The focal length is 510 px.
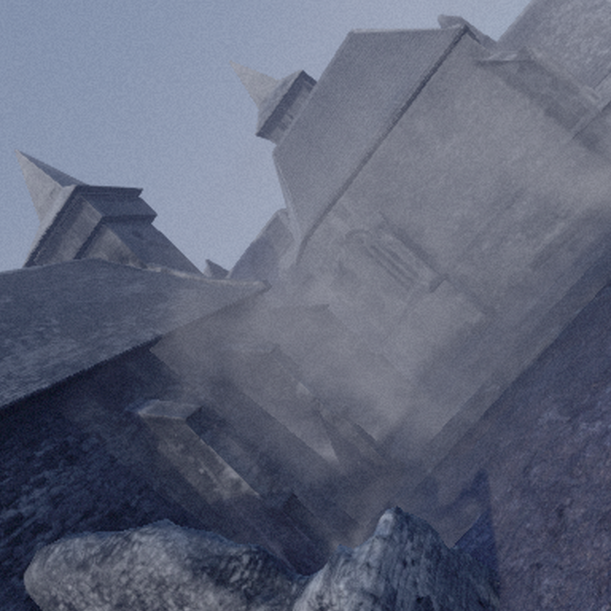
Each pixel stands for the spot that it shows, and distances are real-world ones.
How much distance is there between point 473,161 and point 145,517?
15.6 metres

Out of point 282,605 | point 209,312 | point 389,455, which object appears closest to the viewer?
point 282,605

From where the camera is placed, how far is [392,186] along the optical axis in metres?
19.9

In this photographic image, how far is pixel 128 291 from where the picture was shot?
55.6ft

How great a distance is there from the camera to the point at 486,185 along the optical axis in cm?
1844

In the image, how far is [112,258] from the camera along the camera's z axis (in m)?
20.7

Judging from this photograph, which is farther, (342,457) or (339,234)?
(339,234)

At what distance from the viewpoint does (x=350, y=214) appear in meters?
21.0

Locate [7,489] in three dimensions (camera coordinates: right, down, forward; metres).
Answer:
(-4.68, 2.84, 8.15)

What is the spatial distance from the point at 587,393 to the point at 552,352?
9.47 feet

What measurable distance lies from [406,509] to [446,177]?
12216mm

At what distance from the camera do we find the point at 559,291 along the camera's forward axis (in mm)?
14451

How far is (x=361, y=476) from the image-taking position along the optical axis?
46.4 feet

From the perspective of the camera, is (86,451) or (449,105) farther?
(449,105)

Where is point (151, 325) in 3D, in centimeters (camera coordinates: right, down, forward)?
(-411, 48, 1362)

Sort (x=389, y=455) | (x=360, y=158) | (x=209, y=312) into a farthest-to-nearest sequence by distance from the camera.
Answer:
(x=360, y=158), (x=209, y=312), (x=389, y=455)

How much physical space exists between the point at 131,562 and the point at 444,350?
16483 millimetres

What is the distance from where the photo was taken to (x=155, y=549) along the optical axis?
6.38 m

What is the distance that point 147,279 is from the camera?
742 inches

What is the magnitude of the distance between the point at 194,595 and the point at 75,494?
12.5ft

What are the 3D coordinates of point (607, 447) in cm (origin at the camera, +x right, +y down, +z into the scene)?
(403, 188, 704)

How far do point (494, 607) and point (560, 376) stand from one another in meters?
5.00

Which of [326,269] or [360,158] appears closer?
[360,158]
